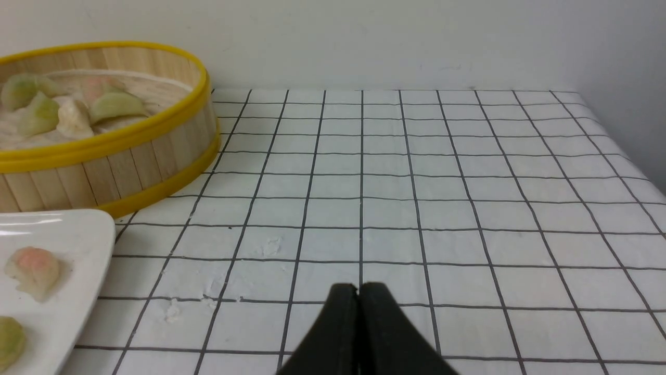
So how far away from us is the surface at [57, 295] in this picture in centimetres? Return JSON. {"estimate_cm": 31.3}
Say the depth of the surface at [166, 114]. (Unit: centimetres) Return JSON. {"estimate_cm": 37.8}
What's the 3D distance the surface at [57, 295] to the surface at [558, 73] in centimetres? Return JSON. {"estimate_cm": 58.3}
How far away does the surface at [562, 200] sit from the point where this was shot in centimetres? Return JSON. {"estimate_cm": 40.5}
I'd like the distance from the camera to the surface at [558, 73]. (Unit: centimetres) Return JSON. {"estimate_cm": 59.8}
